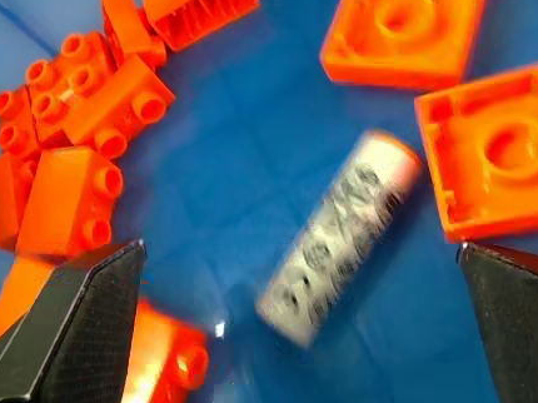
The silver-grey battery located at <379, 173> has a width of 15 millimeters.
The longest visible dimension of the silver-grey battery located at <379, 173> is 50 millimeters.
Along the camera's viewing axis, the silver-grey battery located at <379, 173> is 109 millimeters out.
